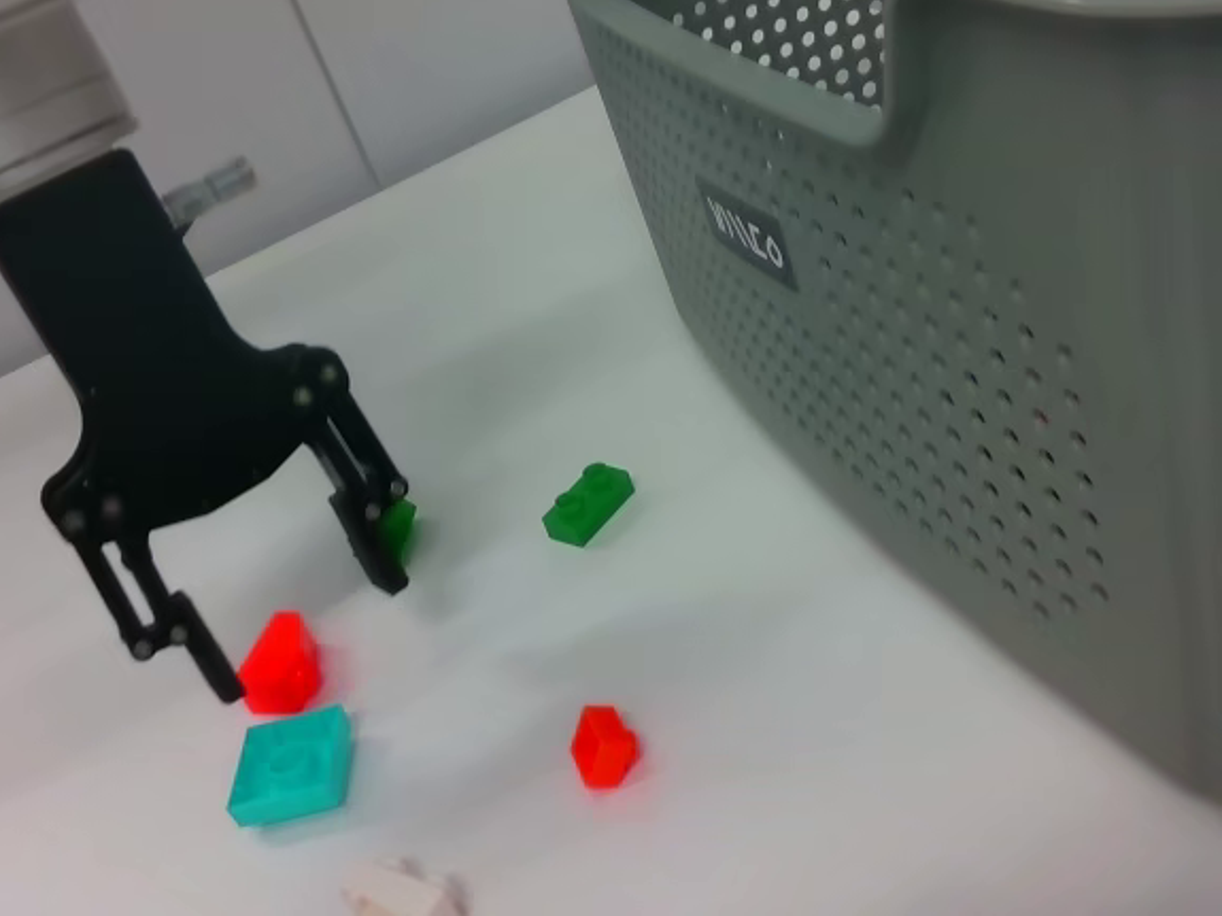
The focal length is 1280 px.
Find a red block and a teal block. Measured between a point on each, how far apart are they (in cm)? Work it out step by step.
Red block: at (279, 672), depth ≈ 41.5 cm
Teal block: at (298, 757), depth ≈ 38.4 cm
Difference in the image plane ≈ 2.3 cm
Depth difference = 41.5 − 38.4 = 3.1 cm
Straight-line distance = √(difference in the image plane² + depth difference²) = √(2.3² + 3.1²) = 3.9 cm
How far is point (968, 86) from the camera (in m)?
0.214
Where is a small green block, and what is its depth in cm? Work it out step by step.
Location: (591, 502)
Opposite edges: (556, 538), (619, 469)
Span in the image = √((619 − 556)² + (538 − 469)²) = 93 px
Real span ≈ 3.3 cm
Distance = focal length × real span / span in the image = 1280 × 3.3 / 93 = 45.4 cm
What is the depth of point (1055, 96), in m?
0.198
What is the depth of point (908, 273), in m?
0.271
